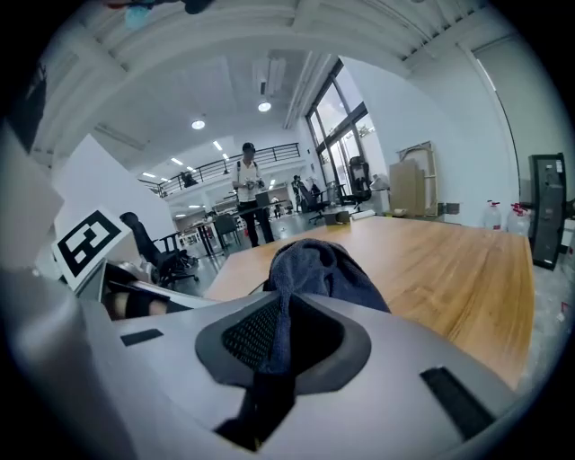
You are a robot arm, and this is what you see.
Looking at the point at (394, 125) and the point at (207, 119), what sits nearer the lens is the point at (394, 125).
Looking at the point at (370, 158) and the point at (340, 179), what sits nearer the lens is the point at (370, 158).
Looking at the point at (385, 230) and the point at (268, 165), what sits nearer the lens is the point at (385, 230).
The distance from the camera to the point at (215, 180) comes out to 562cm.
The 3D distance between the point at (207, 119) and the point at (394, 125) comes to 645cm.
